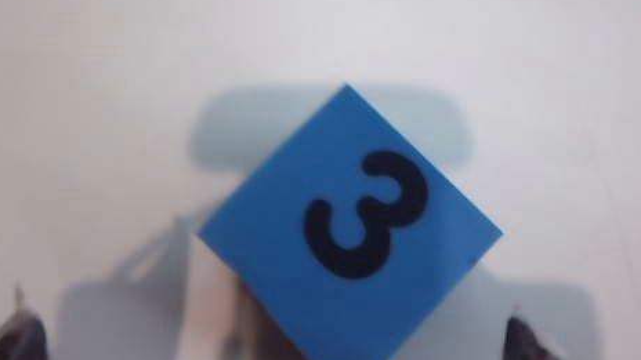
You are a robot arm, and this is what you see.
how far ahead of the gripper tips is the blue cube @ (352, 237) along its axis Answer: 4.1 centimetres
Sideways distance, fingertips to the blue cube @ (352, 237)? Answer: 1.3 centimetres right
